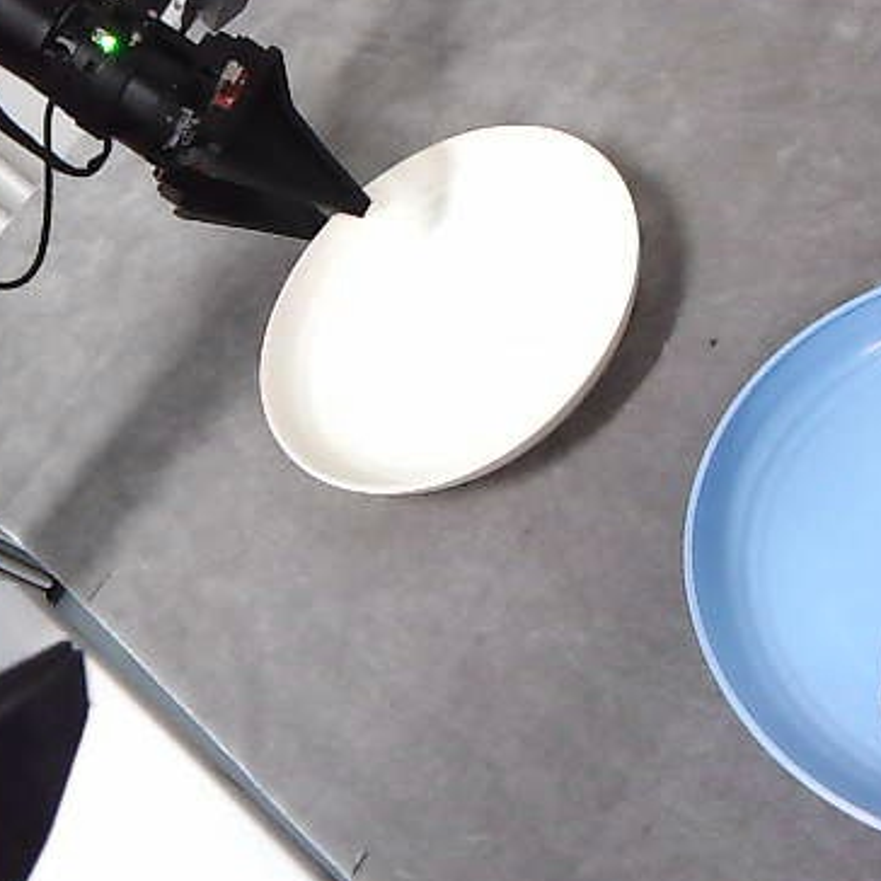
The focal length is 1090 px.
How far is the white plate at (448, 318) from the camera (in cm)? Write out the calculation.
True span ≈ 19.5 cm
Edge pixels: (301, 464), (605, 160)
Span in the image = √((605 - 301)² + (464 - 160)²) = 430 px
Distance = focal length × true span / span in the image = 1090 × 19.5 / 430 = 49.4 cm
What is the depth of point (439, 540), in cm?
46.7
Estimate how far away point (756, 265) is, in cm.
45.5
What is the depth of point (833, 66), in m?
0.487
